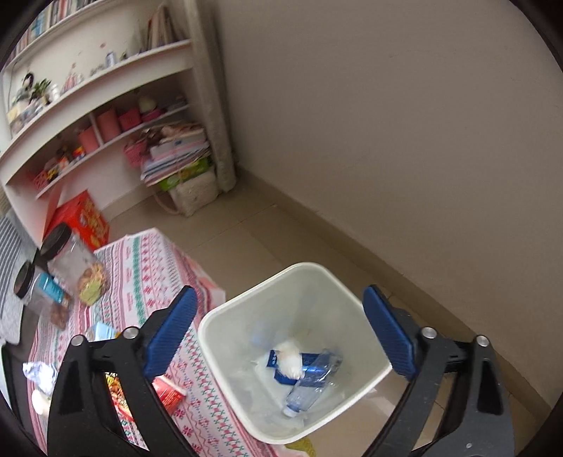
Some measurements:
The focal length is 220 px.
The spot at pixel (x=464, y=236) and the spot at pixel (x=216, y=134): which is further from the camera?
The spot at pixel (x=216, y=134).
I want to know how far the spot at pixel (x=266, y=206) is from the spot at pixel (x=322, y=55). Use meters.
0.633 metres.
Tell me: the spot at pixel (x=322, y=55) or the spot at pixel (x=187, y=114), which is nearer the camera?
The spot at pixel (x=322, y=55).
